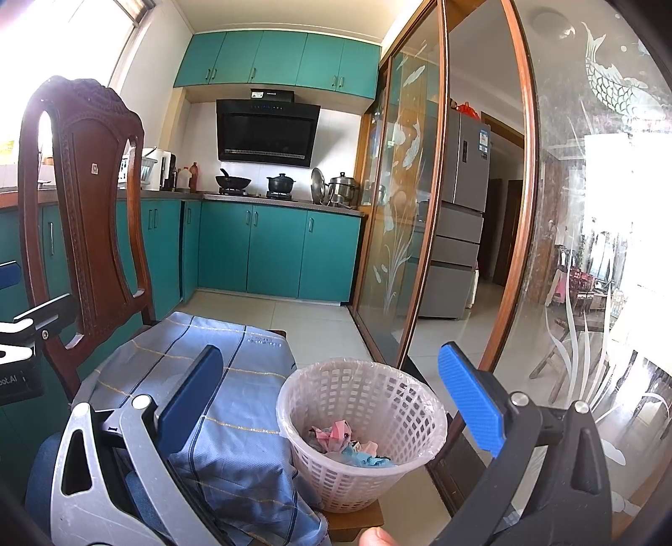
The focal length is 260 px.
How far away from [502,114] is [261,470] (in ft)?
12.69

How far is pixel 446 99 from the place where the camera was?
0.83 metres

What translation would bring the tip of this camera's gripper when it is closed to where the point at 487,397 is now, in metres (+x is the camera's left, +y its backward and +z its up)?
(-0.054, 0.057, -0.008)

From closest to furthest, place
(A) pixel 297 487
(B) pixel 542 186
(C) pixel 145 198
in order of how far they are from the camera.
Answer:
1. (A) pixel 297 487
2. (B) pixel 542 186
3. (C) pixel 145 198

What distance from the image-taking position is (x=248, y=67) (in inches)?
64.38

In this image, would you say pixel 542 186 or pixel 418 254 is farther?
pixel 418 254

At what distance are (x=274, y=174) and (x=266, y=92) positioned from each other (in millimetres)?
814

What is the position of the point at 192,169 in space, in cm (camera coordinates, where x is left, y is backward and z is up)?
(136.9, -210.6, 99.6)

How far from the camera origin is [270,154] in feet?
7.21

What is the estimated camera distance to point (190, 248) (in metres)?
1.71

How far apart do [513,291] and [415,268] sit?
23.26 inches

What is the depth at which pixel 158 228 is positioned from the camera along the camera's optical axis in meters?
1.20

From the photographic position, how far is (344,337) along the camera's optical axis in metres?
1.67

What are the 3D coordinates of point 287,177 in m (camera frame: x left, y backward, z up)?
(0.397, -2.107, 0.819)

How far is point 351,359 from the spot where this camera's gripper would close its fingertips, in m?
0.41

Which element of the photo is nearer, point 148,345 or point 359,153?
point 148,345

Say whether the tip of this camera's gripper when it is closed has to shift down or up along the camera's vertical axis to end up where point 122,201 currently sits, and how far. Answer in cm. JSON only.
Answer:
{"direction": "up", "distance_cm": 34.4}

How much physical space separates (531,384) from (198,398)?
2.321 feet

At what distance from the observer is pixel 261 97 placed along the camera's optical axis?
6.079ft

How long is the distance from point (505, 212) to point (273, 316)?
4678mm

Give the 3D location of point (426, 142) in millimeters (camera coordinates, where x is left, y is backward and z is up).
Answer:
(-434, -1038, 602)

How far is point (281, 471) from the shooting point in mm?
287

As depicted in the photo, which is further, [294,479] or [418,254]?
[418,254]

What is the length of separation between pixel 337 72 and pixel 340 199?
1.20 meters

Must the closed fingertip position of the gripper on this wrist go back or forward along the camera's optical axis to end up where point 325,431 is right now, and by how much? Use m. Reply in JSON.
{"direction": "forward", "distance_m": 0.296}

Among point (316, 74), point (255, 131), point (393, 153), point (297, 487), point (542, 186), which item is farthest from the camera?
point (255, 131)

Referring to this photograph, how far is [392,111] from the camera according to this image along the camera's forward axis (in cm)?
154.0
